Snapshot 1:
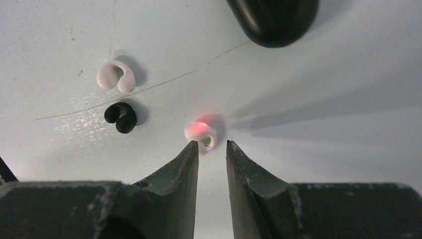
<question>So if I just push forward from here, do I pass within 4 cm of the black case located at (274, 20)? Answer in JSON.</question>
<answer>{"result": false}</answer>
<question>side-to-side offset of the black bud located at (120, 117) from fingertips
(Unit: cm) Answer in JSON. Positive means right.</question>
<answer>{"right_cm": -7.3}</answer>
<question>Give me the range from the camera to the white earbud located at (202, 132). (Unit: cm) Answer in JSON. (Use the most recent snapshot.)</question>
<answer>{"result_cm": 15.9}</answer>
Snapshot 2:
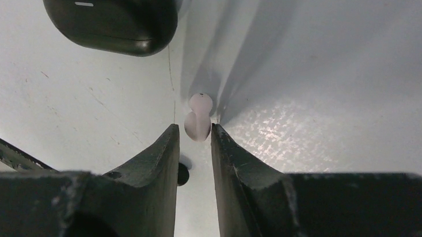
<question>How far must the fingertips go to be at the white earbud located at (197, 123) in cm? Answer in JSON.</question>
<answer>{"result_cm": 0.8}</answer>
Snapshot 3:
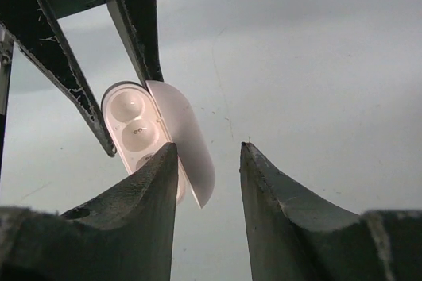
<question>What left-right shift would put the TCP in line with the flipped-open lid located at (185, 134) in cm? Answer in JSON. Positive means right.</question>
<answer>{"right_cm": -1.0}</answer>
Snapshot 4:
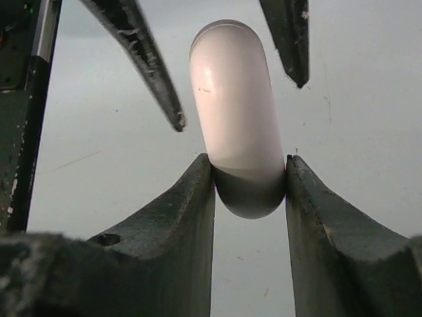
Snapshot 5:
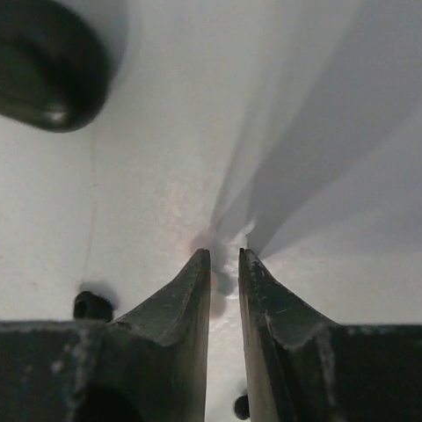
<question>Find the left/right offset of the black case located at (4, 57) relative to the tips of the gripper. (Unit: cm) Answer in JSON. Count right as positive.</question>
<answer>{"right_cm": -6.0}</answer>
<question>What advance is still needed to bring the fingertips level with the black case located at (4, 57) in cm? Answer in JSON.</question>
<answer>{"result_cm": 1.6}</answer>
